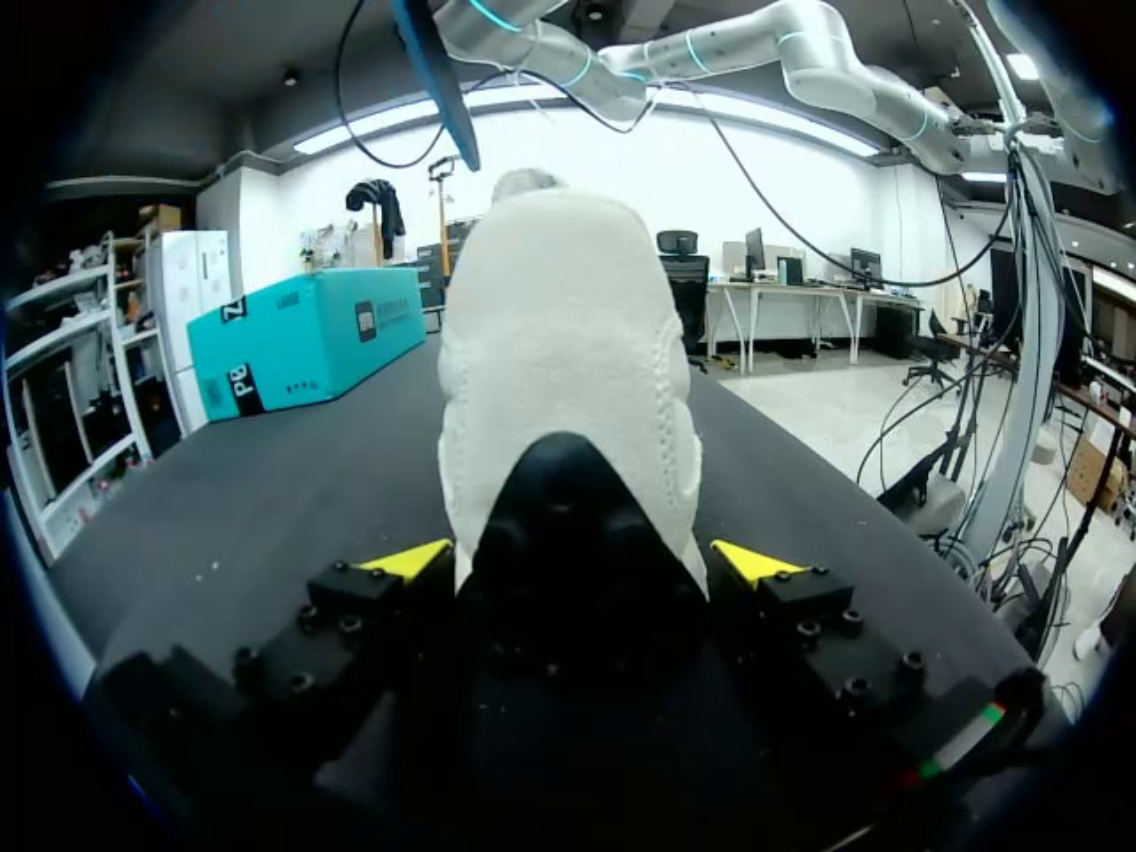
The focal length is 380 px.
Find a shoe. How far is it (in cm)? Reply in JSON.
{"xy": [561, 336], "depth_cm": 6.4}
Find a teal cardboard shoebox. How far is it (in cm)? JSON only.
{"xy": [297, 341], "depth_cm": 34.3}
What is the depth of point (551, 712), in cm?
7.4
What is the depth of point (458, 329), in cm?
7.0
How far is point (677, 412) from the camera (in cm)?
7.5
